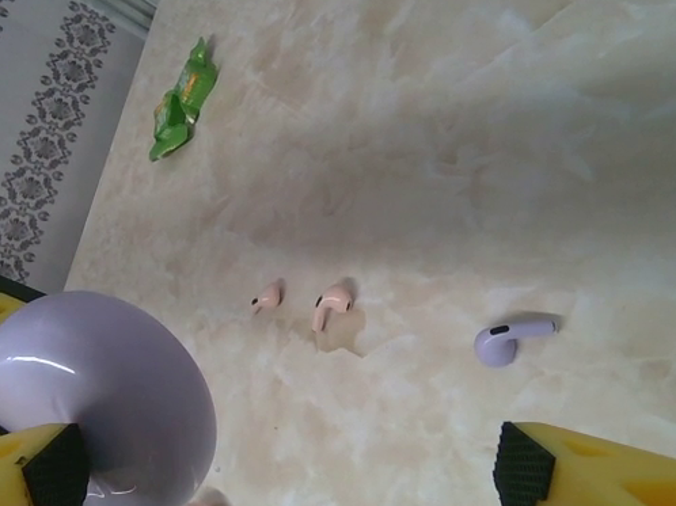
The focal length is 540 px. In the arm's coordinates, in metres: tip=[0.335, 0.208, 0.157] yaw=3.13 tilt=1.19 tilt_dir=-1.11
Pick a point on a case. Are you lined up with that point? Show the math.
Case: at (101, 406)
Going straight down, the gripper lands at: (617, 496)
Error right in the image ≈ -0.016 m
Error up in the image ≈ 0.006 m
Image right, in the arm's axes = (cos(yaw), sin(yaw)) = (cos(3.13), sin(3.13)) = (-1.000, 0.012)
Image up, in the arm's axes = (-sin(yaw), cos(yaw)) = (-0.012, -1.000)
Move = error right × image right + error up × image up = -0.016 × (-1.000, 0.012) + 0.006 × (-0.012, -1.000) = (0.016, -0.006) m
Target = tip + move = (0.335, 0.208) + (0.016, -0.006) = (0.351, 0.202) m
Distance to move = √(0.016² + (-0.006)²) = 0.017 m
Lined up (within 0.02 m)? 0.017 < 0.02, so yes
